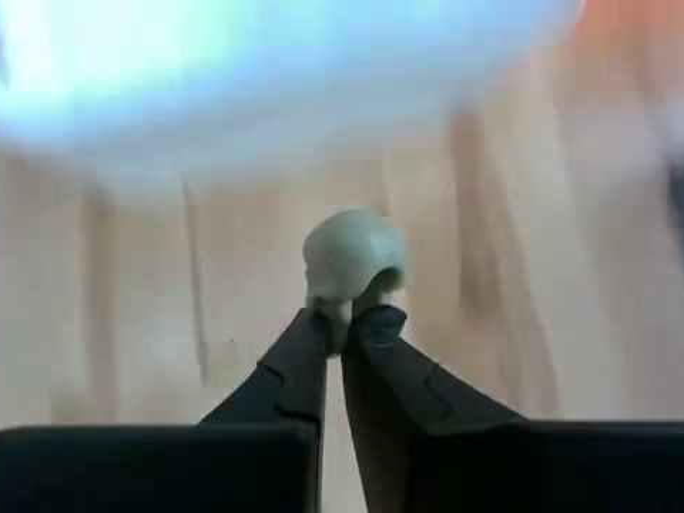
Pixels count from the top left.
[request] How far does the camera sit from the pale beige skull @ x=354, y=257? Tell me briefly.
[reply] Depth: 10.0cm.
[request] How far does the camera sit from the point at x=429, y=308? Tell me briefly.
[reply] Depth: 20.4cm.
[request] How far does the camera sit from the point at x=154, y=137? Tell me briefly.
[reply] Depth: 20.2cm.
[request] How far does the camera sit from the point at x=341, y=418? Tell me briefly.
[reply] Depth: 18.8cm.
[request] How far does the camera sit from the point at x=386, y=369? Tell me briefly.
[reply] Depth: 7.5cm.
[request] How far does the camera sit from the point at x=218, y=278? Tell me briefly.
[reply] Depth: 19.4cm.
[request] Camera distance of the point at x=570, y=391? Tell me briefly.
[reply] I'd estimate 20.5cm.
